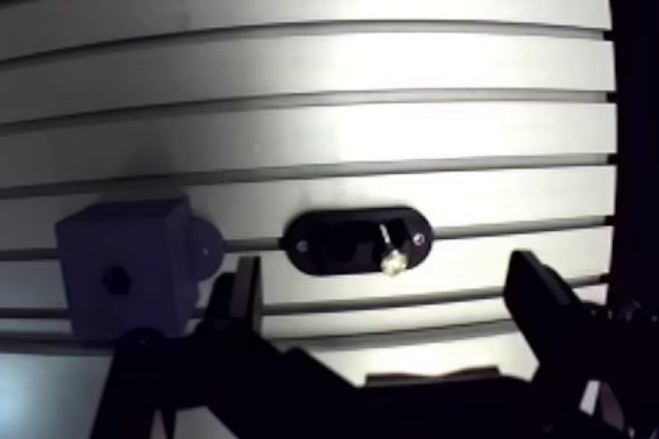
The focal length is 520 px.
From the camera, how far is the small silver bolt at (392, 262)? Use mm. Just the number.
321
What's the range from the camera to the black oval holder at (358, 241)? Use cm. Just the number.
35
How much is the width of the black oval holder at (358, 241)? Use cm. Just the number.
5
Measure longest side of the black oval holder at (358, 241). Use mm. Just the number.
109
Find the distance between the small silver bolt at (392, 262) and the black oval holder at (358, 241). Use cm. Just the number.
4
